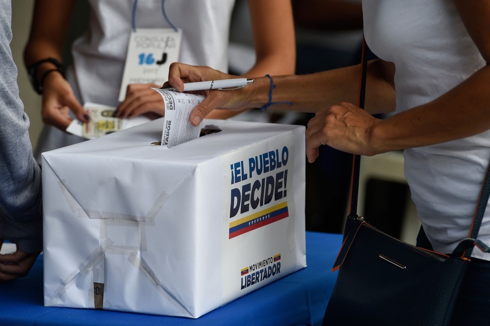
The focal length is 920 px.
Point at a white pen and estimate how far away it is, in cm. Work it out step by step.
Pixel: (213, 85)
Opposite edges: (161, 89), (252, 82)
Size in the image = sqrt((252 - 161)**2 + (89 - 82)**2) = 91 px
Physical size ~ 13.0 cm
Distance = focal length * physical size / size in the image = 920 * 13.0 / 91 = 131.4 cm
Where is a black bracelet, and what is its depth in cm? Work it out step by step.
Pixel: (35, 72)
Opposite edges: (31, 81), (59, 61)
Size in the image = sqrt((59 - 31)**2 + (81 - 61)**2) = 34 px
Physical size ~ 6.6 cm
Distance = focal length * physical size / size in the image = 920 * 6.6 / 34 = 178.6 cm
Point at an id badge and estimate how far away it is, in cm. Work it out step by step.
Pixel: (150, 56)
Opposite edges: (119, 101), (172, 29)
Size in the image = sqrt((172 - 119)**2 + (101 - 29)**2) = 89 px
Physical size ~ 15.9 cm
Distance = focal length * physical size / size in the image = 920 * 15.9 / 89 = 164.4 cm
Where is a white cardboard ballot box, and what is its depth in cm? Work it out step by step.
Pixel: (172, 217)
Opposite edges: (44, 243), (303, 193)
Size in the image = sqrt((303 - 44)**2 + (243 - 193)**2) = 264 px
Physical size ~ 33.1 cm
Distance = focal length * physical size / size in the image = 920 * 33.1 / 264 = 115.3 cm
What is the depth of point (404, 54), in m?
1.16
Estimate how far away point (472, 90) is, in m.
1.08
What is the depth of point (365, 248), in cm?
116.7
